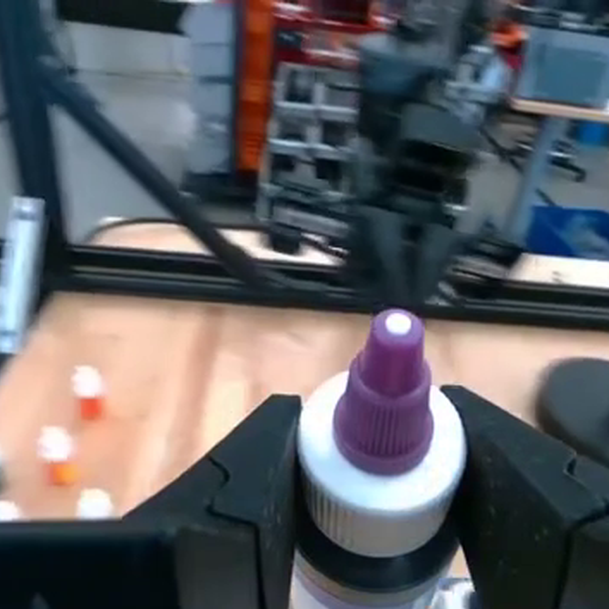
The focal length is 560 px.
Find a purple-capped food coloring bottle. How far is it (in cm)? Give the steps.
Position in the image: (379, 429)
Opposite edges: (300, 462), (464, 468)
Span in the image = sqrt((464 - 300)^2 + (468 - 462)^2) = 164 px
Physical span ≈ 2.4 cm
Distance = focal length * physical span / span in the image = 560 * 2.4 / 164 = 8.2 cm
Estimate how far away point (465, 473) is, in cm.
9.0
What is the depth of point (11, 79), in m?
0.476
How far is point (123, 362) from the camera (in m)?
0.517
